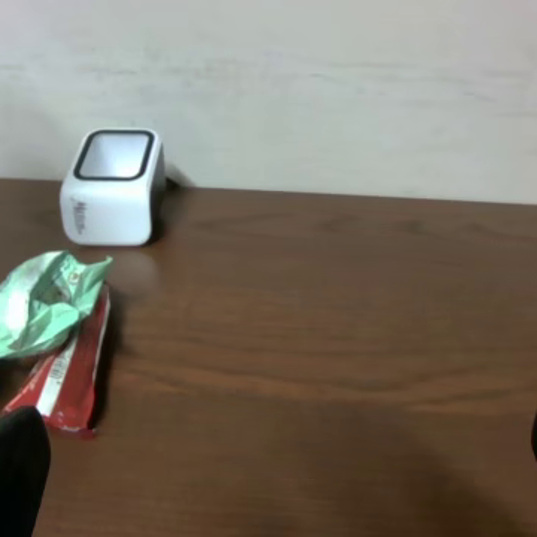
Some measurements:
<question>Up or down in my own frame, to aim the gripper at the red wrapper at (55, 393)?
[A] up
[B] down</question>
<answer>[B]</answer>
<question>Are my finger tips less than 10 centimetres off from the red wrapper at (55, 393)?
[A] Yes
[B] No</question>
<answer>[B]</answer>
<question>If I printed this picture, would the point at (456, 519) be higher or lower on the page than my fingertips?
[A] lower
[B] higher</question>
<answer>[A]</answer>
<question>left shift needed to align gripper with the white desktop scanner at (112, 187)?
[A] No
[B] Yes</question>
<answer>[B]</answer>
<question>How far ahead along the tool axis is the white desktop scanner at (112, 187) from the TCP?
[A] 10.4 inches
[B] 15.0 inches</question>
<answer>[B]</answer>
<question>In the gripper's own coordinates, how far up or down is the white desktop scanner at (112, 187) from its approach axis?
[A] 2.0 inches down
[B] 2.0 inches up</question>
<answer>[A]</answer>
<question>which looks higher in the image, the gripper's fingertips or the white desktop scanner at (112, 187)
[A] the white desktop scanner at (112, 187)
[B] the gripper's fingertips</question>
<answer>[A]</answer>
